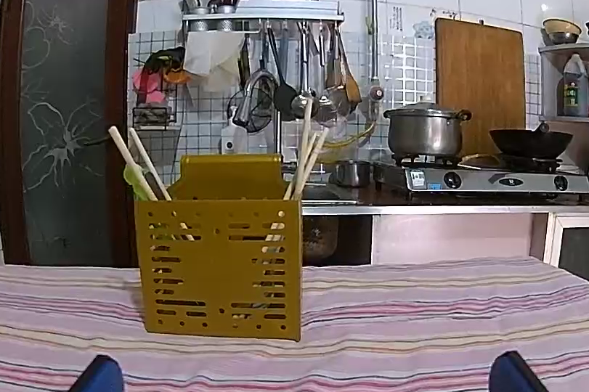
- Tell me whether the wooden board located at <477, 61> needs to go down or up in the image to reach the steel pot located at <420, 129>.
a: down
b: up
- a
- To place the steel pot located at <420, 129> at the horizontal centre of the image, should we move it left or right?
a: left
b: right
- a
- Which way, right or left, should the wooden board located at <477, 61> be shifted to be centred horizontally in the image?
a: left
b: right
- a
